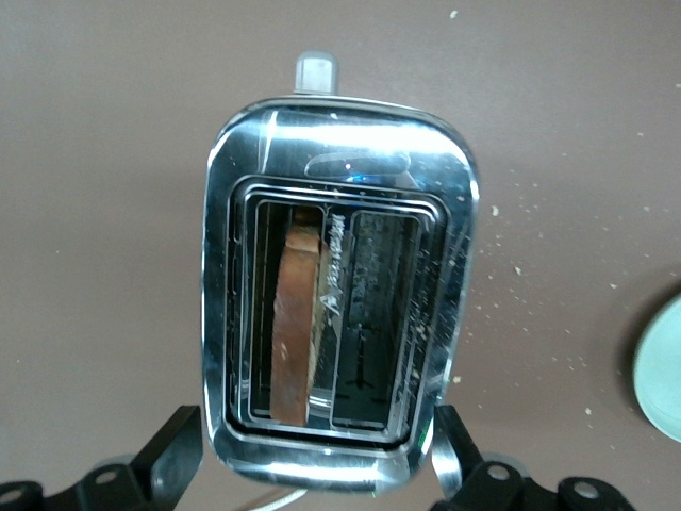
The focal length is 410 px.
Input: As seen in the photo, which lies farther from the camera: pixel 46,360 or pixel 574,70?
Output: pixel 46,360
Input: How much depth separates pixel 216,385 from pixel 501,414?
Output: 20.7 centimeters
Input: What distance separates pixel 505,214 from the camera?
Output: 39.7 centimeters
